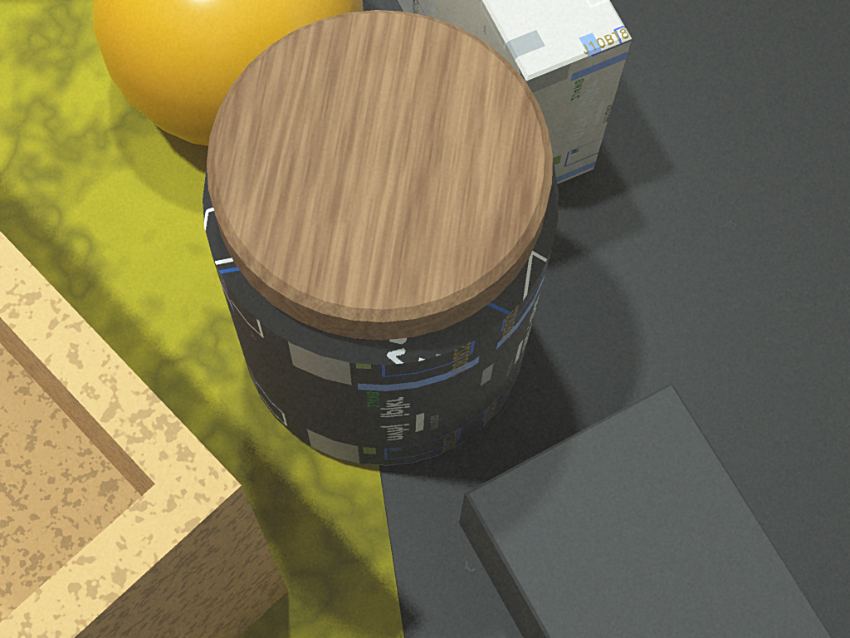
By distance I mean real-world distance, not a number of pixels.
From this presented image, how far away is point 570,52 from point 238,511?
0.146 m

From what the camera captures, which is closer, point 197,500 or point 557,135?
point 197,500

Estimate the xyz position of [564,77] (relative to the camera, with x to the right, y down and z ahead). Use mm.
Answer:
(35, -61, 356)

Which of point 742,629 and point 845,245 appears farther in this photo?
point 845,245

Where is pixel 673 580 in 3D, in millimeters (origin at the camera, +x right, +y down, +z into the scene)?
(60, 63, 343)

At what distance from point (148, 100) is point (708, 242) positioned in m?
0.165

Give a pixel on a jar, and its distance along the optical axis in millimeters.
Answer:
(381,230), 290 millimeters

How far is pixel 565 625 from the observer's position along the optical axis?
339 mm

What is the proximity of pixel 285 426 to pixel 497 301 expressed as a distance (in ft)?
0.338

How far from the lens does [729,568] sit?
0.345 meters

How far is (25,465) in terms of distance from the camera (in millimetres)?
384

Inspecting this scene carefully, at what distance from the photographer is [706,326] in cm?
40.6

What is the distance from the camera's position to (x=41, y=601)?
0.840 ft

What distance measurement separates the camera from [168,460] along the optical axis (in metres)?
0.265

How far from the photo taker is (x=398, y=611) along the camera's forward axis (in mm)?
375

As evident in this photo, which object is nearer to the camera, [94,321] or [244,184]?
[244,184]

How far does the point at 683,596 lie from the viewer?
1.122 ft

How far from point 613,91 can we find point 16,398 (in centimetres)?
18.3
